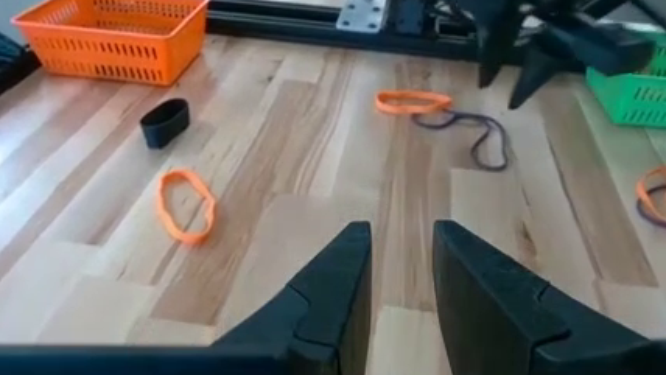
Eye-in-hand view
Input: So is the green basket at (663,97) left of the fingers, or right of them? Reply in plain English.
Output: Right, that's it.
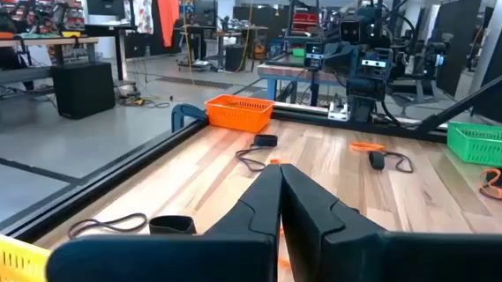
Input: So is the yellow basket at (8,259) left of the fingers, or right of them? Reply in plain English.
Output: Left, that's it.
